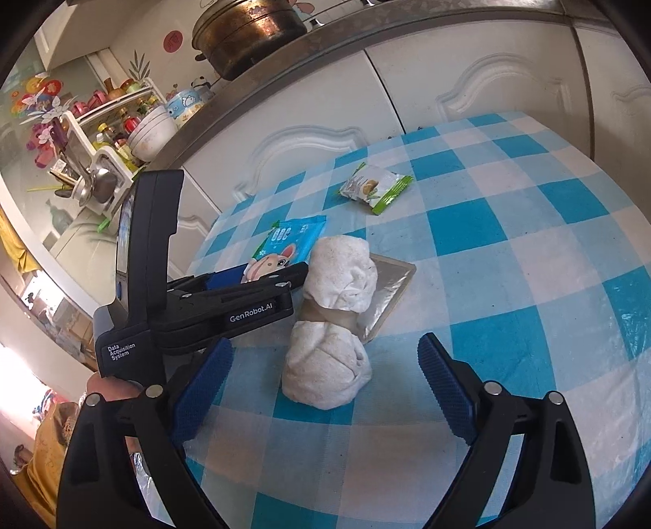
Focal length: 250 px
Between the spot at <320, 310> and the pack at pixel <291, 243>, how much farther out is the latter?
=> Roughly 4.5 in.
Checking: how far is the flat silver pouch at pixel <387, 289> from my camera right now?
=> Looks like 6.6 in.
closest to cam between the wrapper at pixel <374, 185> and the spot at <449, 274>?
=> The spot at <449, 274> is closer to the camera.
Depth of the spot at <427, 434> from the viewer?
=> Depth: 3.8 in.
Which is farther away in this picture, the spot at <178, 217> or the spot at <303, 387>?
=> It would be the spot at <178, 217>.
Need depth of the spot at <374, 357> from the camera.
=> About 5.6 in from the camera.
